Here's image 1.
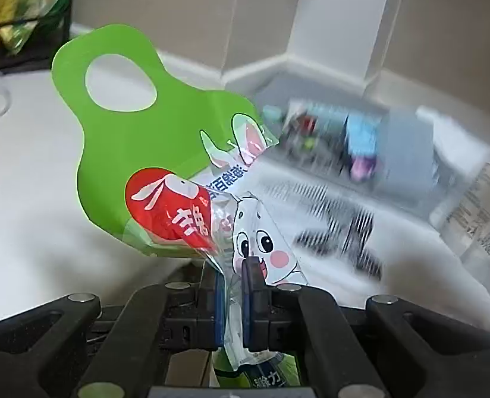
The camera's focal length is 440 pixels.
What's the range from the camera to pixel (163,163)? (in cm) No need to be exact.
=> 15
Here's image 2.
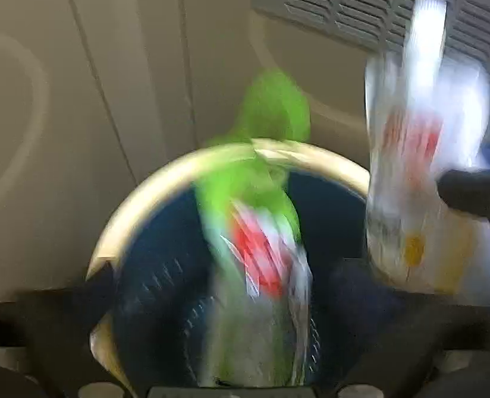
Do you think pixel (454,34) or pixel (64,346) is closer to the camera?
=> pixel (64,346)
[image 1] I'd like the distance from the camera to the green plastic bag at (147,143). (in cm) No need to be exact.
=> 15
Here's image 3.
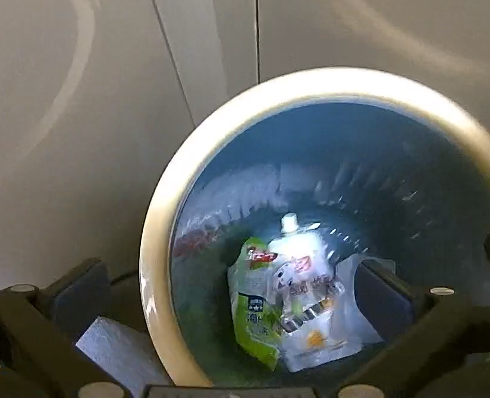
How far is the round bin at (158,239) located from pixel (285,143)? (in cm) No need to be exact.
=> 15
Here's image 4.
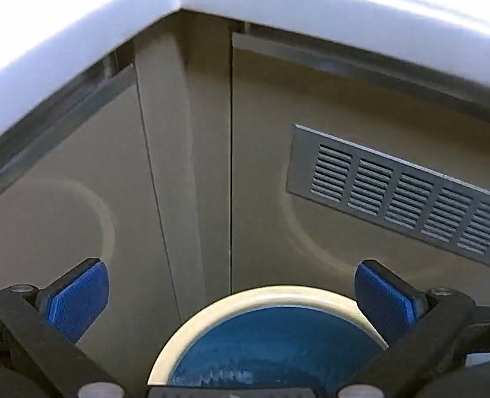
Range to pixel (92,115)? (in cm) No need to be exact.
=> 29
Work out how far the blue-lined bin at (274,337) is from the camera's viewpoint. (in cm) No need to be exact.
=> 53
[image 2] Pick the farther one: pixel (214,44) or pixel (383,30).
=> pixel (214,44)
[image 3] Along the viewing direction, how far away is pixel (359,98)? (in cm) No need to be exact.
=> 32
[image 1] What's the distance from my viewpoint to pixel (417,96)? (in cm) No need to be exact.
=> 78
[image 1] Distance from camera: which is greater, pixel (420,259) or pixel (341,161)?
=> pixel (341,161)
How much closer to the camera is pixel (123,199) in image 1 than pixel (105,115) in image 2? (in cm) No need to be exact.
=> 23
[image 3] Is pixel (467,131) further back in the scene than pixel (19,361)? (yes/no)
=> Yes
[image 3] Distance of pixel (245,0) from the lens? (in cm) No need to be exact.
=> 34
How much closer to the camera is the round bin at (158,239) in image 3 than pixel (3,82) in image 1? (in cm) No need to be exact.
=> 26
